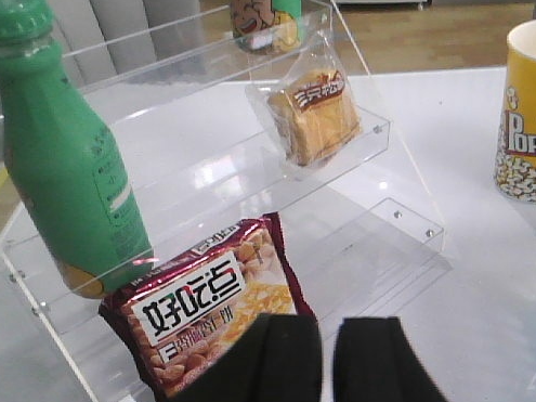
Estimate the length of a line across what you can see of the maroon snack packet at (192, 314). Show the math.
True span ≈ 13.2 cm
Edges: (131, 350), (286, 261)
Apparent span = sqrt((286 - 131)^2 + (350 - 261)^2) = 179 px
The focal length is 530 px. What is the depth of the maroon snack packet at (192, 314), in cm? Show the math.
Distance from the camera = focal length * true span / apparent span = 530 * 13.2 / 179 = 39.1 cm
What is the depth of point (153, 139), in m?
0.75
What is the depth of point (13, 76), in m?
0.28
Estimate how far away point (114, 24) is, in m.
1.46
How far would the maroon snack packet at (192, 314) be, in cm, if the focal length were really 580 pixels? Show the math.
Distance from the camera = focal length * true span / apparent span = 580 * 13.2 / 179 = 42.8 cm
